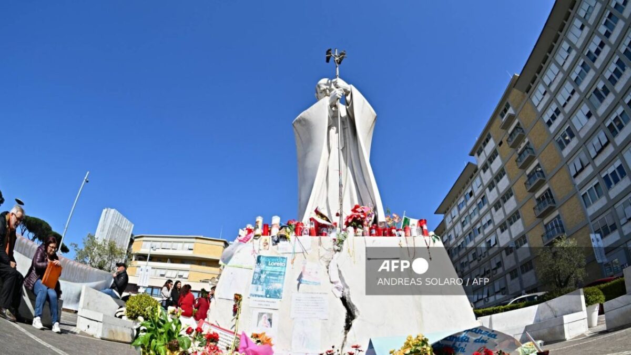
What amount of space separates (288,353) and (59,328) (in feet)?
11.8

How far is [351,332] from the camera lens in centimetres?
697

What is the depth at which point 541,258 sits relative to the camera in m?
29.3

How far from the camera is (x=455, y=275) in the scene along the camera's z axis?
7703 millimetres

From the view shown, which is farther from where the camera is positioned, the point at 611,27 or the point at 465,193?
the point at 465,193

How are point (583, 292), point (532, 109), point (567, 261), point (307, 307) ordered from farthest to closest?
point (532, 109) > point (567, 261) > point (583, 292) > point (307, 307)

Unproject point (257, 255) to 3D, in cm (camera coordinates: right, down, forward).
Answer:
(-120, 163, 825)

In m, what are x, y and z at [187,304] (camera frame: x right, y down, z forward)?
(-2.55, 2.53, 7.91)

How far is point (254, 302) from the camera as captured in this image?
7496 millimetres

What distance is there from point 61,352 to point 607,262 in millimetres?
31082

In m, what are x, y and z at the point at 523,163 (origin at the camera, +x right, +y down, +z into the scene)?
(19.53, -1.33, 37.19)

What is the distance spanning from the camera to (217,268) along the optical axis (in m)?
63.2

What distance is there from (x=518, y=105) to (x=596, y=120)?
1073 centimetres

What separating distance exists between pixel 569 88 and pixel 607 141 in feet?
20.8

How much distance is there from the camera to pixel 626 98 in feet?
85.3

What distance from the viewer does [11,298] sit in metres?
5.80

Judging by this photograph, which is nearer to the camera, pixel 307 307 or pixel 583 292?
pixel 307 307

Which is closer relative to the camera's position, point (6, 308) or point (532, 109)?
point (6, 308)

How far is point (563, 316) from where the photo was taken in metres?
10.5

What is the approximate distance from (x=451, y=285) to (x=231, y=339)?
13.7ft

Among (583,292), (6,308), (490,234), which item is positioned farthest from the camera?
(490,234)

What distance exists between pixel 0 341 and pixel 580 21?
38.0m

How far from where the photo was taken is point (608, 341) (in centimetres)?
762
